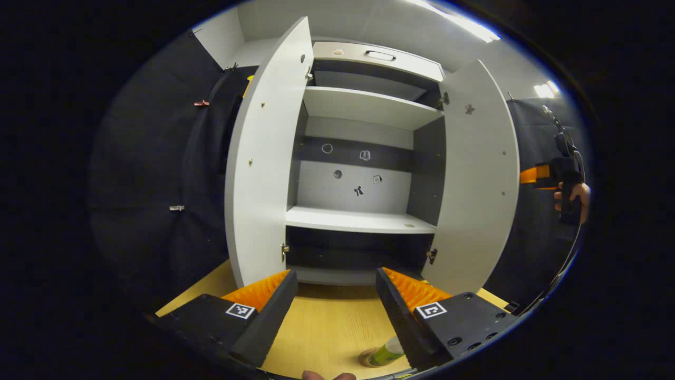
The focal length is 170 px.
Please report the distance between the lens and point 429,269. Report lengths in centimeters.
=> 43.5
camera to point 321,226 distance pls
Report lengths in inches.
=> 16.9
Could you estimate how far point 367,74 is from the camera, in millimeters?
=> 481
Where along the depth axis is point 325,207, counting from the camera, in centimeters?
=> 69.9
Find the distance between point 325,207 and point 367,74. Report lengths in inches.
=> 25.1
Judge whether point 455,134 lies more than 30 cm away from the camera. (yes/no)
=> Yes
